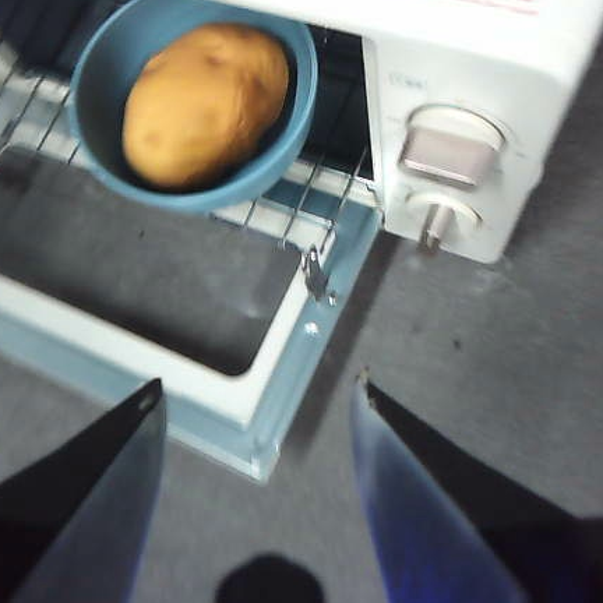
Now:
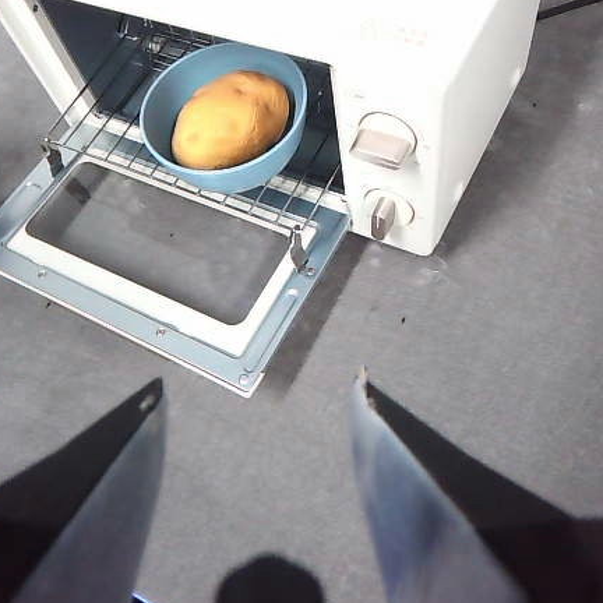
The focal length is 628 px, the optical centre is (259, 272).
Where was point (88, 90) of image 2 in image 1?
[4, 43]
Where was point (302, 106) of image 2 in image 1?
[313, 83]
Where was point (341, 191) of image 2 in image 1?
[368, 177]
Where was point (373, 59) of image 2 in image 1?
[443, 29]
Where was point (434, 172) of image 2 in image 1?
[527, 184]
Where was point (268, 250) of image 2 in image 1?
[272, 253]
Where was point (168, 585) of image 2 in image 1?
out of view
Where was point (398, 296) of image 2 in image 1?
[448, 310]
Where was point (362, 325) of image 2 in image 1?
[402, 354]
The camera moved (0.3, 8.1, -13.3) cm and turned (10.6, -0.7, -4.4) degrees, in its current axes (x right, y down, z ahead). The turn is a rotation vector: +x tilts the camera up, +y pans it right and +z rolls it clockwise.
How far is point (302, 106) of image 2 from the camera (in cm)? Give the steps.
In image 1: (313, 83)
Lens distortion: small
Corrected for the turn = (313, 83) rotated by (-10.6, 0.7, 4.4) degrees = (328, 209)
Shift in y = 209 - 106 = 103 px
Pixels from centre = 209 - 272 = -63 px
Depth = (focal length * move down - pixels from centre * move ahead) / shift = (628 * 8.1 - (-63) * (-13.3)) / 103 = (5086.8 - 837.9) / 103 = 4248.9 / 103 = 41.3 cm
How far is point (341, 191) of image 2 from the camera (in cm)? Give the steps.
In image 1: (368, 177)
Lens distortion: small
Corrected for the turn = (368, 177) rotated by (-10.6, 0.7, 4.4) degrees = (377, 303)
Shift in y = 303 - 191 = 112 px
Pixels from centre = 303 - 272 = 31 px
Depth = (focal length * move down - pixels from centre * move ahead) / shift = (628 * 8.1 - 31 * (-13.3)) / 112 = (5086.8 - (-412.3)) / 112 = 5499.1 / 112 = 49.1 cm
